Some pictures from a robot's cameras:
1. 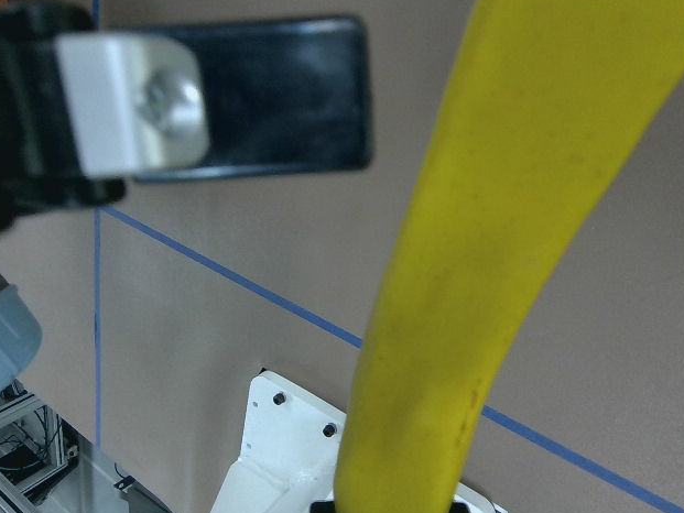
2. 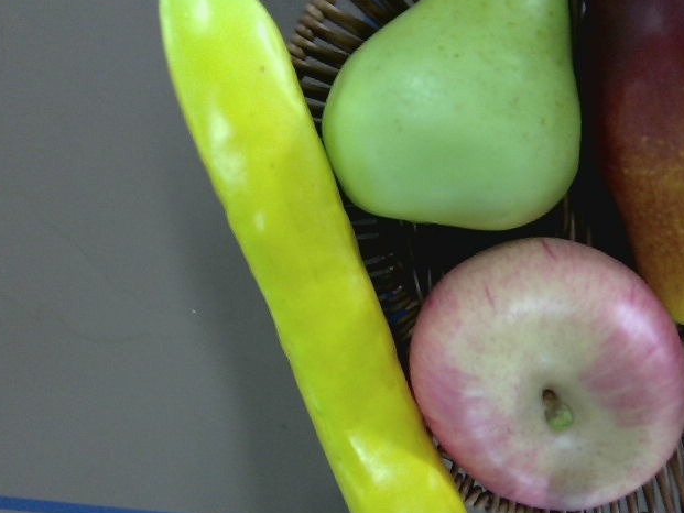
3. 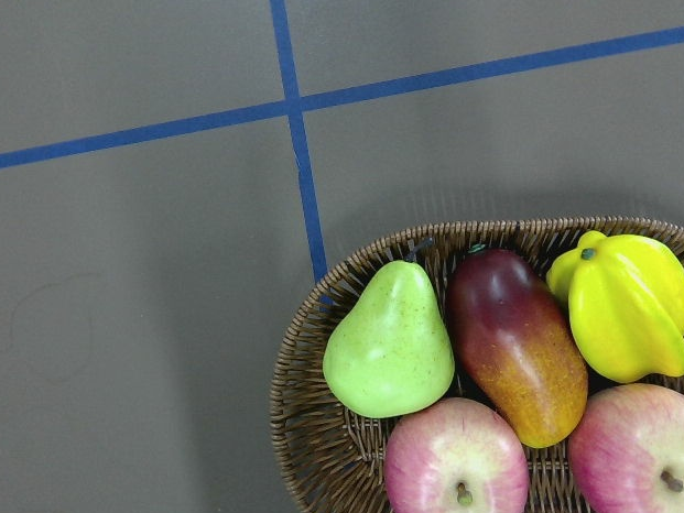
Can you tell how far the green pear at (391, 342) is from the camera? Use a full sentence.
Looking through the camera, the green pear at (391, 342) is about 28.0cm away.
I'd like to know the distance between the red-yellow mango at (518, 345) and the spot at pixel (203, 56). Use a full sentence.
Measured point to point, the red-yellow mango at (518, 345) and the spot at pixel (203, 56) are 27.7cm apart.
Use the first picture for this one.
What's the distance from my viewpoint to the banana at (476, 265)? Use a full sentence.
The banana at (476, 265) sits 9.2cm from the camera.
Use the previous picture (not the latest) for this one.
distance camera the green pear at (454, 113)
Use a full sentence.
The estimated depth of the green pear at (454, 113) from the camera is 13.2cm.
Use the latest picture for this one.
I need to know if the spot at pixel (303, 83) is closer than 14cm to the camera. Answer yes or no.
No.
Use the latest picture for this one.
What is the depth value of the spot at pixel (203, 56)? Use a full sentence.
Seen from the camera, the spot at pixel (203, 56) lies at a depth of 34.9cm.
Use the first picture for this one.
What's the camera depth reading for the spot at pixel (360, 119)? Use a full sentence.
The spot at pixel (360, 119) lies at roughly 8.8cm from the camera.
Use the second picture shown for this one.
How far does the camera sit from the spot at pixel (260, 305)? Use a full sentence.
The z-distance from the camera to the spot at pixel (260, 305) is 24.4cm.
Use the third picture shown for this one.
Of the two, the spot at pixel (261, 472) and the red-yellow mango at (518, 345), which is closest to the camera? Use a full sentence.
Comparing the spot at pixel (261, 472) with the red-yellow mango at (518, 345), the nearer to the camera is the red-yellow mango at (518, 345).
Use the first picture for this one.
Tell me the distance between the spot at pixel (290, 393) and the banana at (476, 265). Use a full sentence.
The Euclidean distance from the spot at pixel (290, 393) to the banana at (476, 265) measures 42.8cm.
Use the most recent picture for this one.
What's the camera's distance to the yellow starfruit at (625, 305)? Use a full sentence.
The camera sees the yellow starfruit at (625, 305) at a depth of 25.8cm.
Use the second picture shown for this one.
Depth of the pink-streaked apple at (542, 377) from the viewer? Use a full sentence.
The camera depth at the pink-streaked apple at (542, 377) is 14.1cm.
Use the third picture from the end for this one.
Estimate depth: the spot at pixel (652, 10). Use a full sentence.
The camera depth at the spot at pixel (652, 10) is 7.9cm.
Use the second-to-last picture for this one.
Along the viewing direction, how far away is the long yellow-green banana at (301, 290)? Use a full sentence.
The long yellow-green banana at (301, 290) lies at roughly 15.4cm from the camera.
